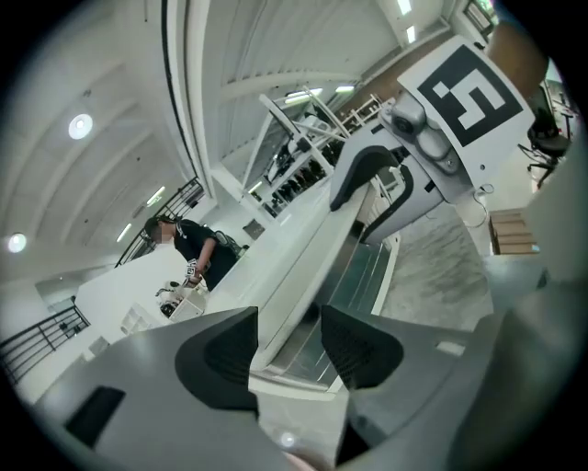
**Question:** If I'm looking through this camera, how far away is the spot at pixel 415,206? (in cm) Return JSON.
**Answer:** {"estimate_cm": 10.1}

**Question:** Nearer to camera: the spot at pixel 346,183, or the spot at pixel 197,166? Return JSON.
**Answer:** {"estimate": "spot at pixel 346,183"}

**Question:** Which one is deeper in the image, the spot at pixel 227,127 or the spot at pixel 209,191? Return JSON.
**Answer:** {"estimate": "spot at pixel 209,191"}

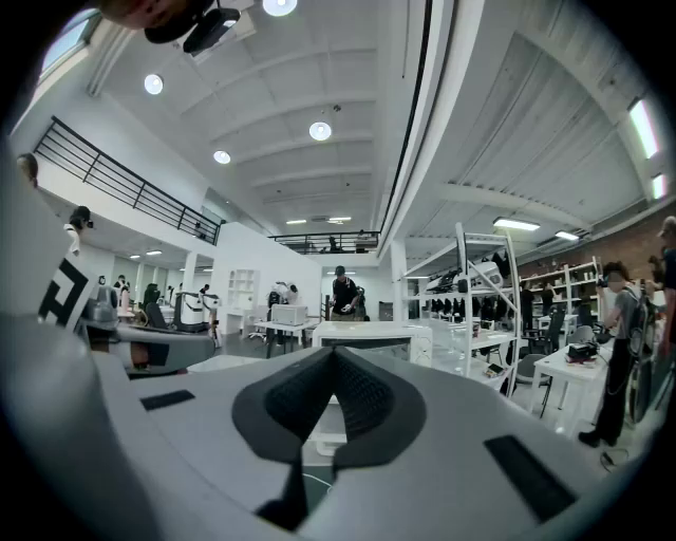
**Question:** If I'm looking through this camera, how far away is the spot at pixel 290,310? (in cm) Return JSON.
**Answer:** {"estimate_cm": 207.7}

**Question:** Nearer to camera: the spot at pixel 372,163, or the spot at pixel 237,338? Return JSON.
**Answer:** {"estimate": "spot at pixel 237,338"}

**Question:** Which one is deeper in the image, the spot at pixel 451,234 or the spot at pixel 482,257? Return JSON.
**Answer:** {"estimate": "spot at pixel 451,234"}

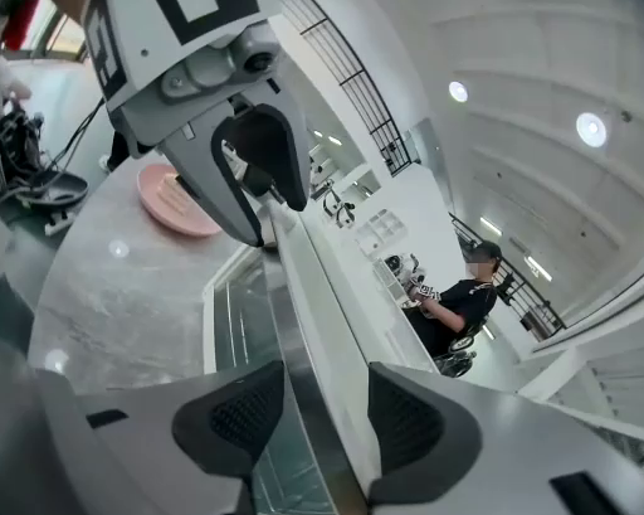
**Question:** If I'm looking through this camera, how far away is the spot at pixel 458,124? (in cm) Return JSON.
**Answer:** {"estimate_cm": 428.7}

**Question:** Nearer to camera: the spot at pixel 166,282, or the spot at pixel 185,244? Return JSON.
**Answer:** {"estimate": "spot at pixel 166,282"}

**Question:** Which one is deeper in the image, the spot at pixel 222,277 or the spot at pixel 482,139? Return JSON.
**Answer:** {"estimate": "spot at pixel 482,139"}

